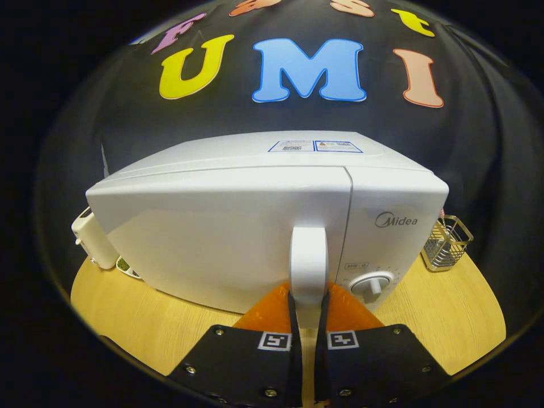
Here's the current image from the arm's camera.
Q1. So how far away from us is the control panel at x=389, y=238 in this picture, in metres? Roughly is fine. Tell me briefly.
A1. The control panel at x=389, y=238 is at a depth of 0.10 m.

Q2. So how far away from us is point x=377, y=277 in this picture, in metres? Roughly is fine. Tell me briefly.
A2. Point x=377, y=277 is at a depth of 0.12 m.

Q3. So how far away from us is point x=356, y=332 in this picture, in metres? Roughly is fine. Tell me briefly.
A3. Point x=356, y=332 is at a depth of 0.06 m.

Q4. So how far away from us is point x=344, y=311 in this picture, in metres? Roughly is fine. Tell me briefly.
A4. Point x=344, y=311 is at a depth of 0.08 m.

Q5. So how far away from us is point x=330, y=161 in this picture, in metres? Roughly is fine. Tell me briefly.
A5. Point x=330, y=161 is at a depth of 0.11 m.

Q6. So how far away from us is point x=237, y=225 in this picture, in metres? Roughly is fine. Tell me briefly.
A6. Point x=237, y=225 is at a depth of 0.11 m.

